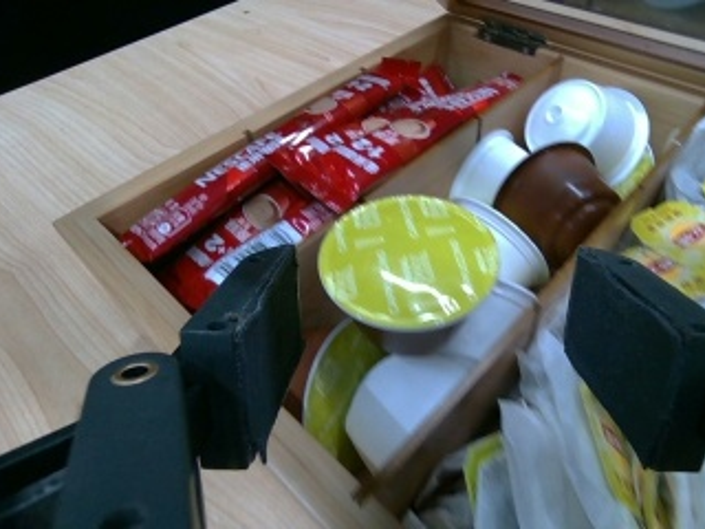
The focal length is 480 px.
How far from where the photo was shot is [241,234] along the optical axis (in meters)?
0.20

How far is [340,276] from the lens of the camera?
138 mm

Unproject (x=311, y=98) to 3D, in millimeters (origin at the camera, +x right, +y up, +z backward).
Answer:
(-18, 76, -220)

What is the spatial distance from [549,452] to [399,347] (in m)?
0.06

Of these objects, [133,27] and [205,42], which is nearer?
[205,42]

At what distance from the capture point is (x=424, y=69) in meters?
0.26

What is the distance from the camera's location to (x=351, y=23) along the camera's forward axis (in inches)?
17.78

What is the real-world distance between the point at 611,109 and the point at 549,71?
1.69 inches

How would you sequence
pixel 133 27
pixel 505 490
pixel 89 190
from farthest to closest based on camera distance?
pixel 133 27 → pixel 89 190 → pixel 505 490

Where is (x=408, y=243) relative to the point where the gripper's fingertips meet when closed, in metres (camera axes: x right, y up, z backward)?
(-0.002, 0.013, -0.030)

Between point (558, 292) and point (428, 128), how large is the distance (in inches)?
3.40

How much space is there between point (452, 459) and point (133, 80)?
0.41m

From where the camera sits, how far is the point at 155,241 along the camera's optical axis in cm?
17.4

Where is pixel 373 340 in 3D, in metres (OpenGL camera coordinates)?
(0.007, -0.025, -0.155)

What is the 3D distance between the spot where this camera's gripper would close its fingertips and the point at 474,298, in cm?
2.1

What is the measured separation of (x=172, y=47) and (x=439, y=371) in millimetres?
428

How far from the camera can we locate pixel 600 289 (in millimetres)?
76

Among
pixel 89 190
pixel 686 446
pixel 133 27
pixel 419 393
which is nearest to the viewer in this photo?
pixel 686 446

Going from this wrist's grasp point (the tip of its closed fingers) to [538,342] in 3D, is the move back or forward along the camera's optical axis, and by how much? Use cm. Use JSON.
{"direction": "forward", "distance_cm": 2.2}

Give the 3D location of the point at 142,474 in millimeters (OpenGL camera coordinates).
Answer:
(-21, -21, -50)

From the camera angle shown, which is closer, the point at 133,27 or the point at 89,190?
the point at 89,190

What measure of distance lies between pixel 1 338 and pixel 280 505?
0.17 meters

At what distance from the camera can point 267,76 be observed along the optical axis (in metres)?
0.40

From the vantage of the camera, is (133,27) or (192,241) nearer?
(192,241)

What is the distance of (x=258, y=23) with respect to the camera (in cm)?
46.9

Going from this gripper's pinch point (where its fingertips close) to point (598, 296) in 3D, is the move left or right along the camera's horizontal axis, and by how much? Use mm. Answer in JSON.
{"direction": "right", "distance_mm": 22}

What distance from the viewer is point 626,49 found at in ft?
0.66
